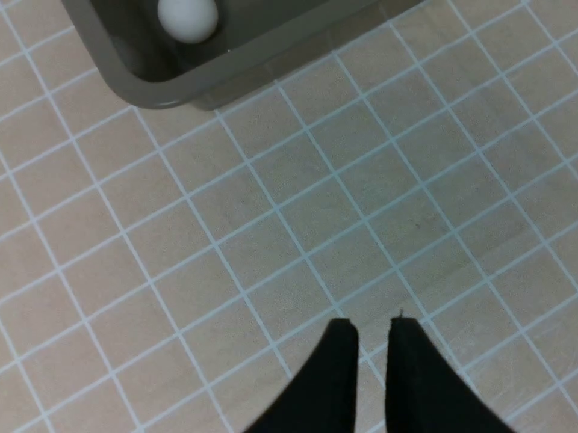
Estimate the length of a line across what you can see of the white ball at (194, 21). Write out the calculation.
True size ≈ 3.8 cm
Opposite edges: (160, 21), (217, 21)
Size in pixels = 217 - 160 = 57 px
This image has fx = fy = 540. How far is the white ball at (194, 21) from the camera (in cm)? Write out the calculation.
Depth = focal length · true size / size in pixels = 540 · 3.8 / 57 = 36.0 cm
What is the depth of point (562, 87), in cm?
40.0
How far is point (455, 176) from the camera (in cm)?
38.3
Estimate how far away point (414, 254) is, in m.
0.37
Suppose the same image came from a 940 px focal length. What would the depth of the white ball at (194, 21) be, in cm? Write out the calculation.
Depth = focal length · true size / size in pixels = 940 · 3.8 / 57 = 62.7 cm
